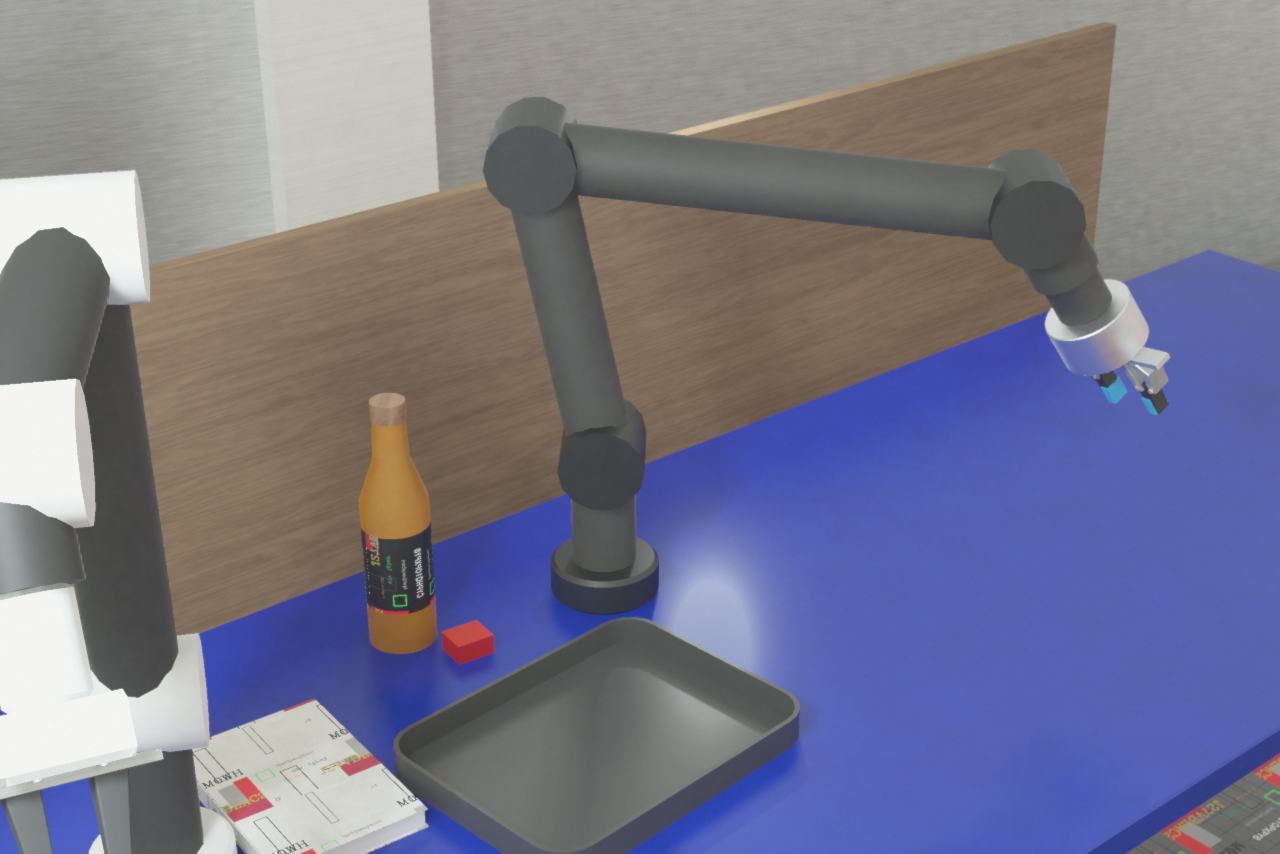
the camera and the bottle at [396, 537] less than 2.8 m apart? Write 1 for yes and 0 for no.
1
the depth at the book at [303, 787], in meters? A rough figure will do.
1.5 m
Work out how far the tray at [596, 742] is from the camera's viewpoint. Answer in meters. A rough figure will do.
1.6 m
